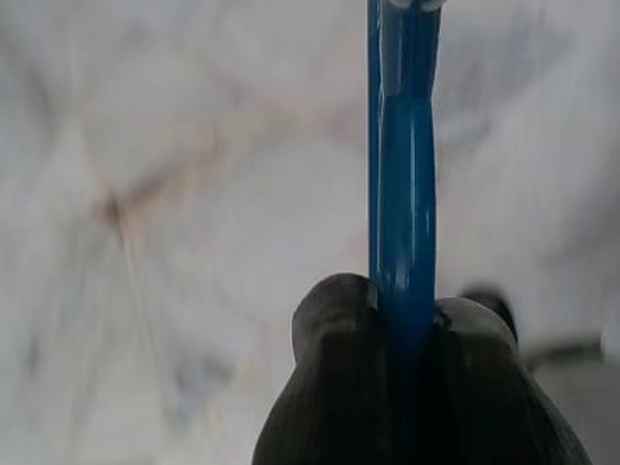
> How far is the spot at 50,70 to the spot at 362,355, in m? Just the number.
0.910
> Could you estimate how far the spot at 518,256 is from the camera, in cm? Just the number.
62.0
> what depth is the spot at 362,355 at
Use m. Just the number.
0.072
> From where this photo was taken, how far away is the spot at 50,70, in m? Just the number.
0.857
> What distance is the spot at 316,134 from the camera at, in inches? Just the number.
27.6
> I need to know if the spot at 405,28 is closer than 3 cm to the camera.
no
